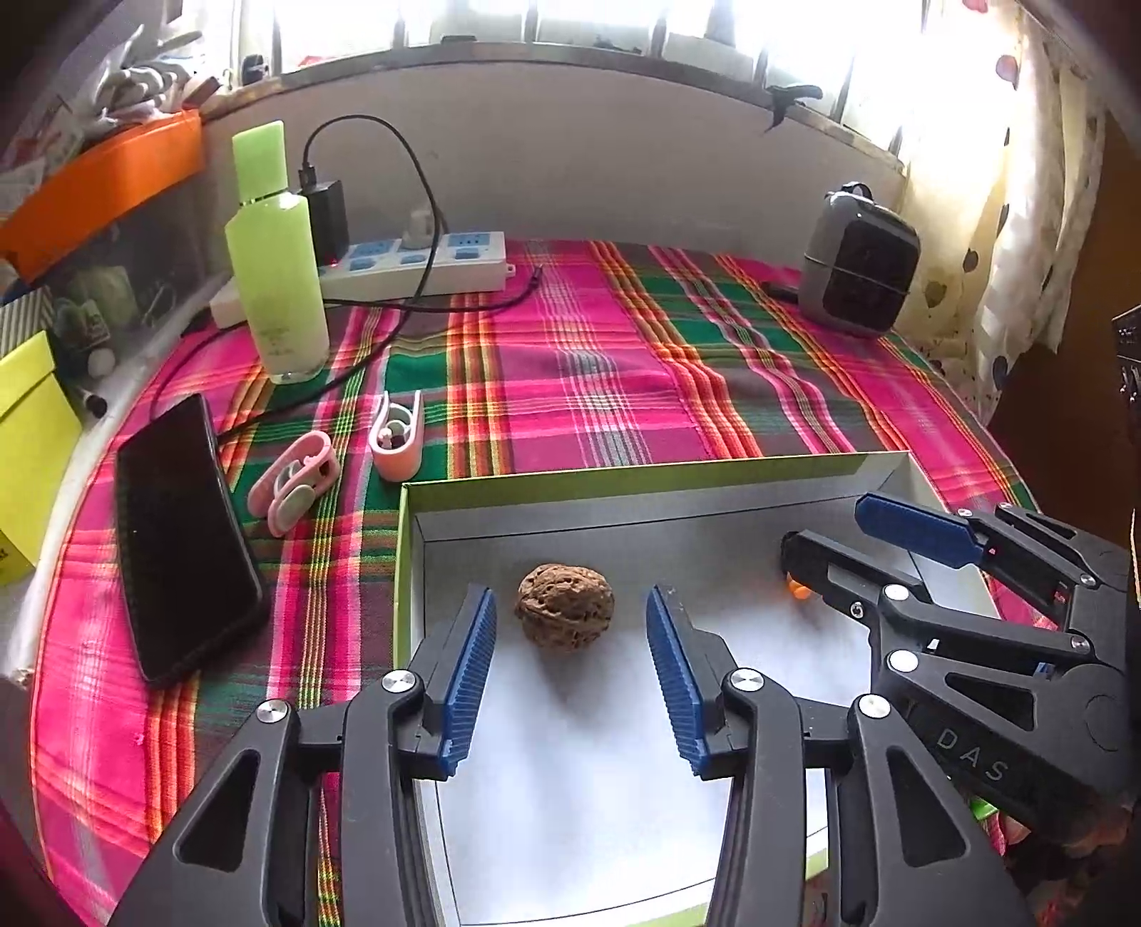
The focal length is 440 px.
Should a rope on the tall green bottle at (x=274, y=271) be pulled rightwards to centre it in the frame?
Yes

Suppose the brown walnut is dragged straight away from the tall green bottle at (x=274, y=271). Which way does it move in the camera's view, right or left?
Right

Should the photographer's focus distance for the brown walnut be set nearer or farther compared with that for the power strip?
Nearer

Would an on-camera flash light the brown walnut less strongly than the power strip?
No

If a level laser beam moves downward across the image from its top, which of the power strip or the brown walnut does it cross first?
The power strip

